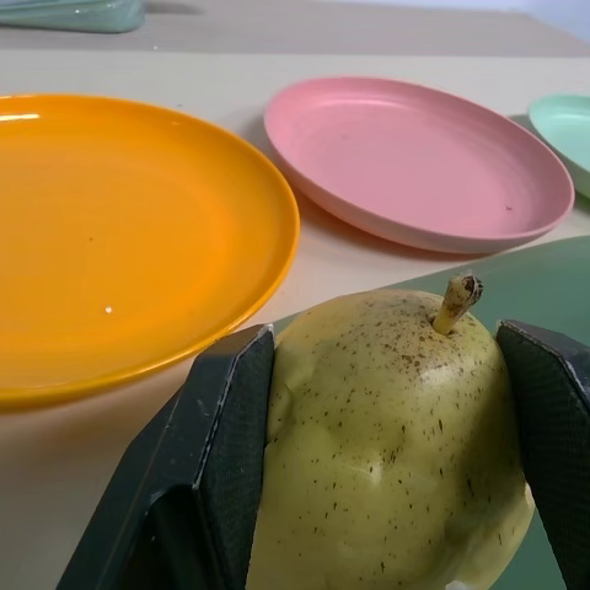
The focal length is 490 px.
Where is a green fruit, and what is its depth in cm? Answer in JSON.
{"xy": [395, 488], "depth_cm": 8.1}
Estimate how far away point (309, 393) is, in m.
0.090
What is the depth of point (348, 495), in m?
0.081
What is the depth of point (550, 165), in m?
0.321
